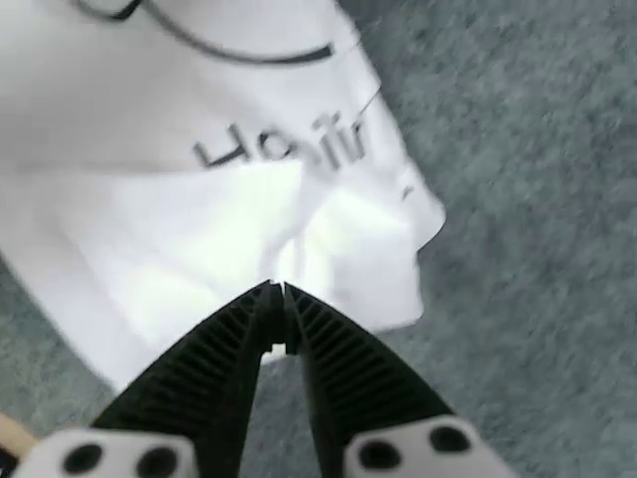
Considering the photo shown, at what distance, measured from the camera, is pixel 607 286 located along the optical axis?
0.212 meters

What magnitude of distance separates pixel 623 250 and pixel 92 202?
23.4cm

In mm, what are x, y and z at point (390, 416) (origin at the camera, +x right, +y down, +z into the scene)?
(14, 34, 83)

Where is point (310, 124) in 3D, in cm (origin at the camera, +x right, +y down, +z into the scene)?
(-0.1, -4.2, 17.7)

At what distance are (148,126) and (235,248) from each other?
0.059 meters

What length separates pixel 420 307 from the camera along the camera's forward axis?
211 millimetres

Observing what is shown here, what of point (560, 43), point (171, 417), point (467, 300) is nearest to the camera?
point (171, 417)

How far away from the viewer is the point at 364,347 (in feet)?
0.338

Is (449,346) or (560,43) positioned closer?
(560,43)

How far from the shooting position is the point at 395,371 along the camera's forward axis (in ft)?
0.312

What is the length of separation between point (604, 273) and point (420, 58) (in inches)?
5.17

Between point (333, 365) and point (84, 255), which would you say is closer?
point (333, 365)

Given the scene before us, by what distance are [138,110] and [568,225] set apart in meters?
0.188

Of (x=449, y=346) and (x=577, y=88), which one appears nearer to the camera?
(x=577, y=88)

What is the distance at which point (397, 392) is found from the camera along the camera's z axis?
0.089 metres

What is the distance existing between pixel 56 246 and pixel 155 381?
0.130 m

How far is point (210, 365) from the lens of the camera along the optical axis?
0.097 m

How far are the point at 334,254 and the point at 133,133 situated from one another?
0.095m

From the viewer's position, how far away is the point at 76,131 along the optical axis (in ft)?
0.582

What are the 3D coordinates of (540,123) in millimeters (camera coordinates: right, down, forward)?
(94, -44, 186)

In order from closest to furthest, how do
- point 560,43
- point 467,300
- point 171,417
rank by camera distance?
point 171,417 < point 560,43 < point 467,300

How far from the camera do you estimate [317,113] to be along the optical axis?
0.577 feet

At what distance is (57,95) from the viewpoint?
17.2cm
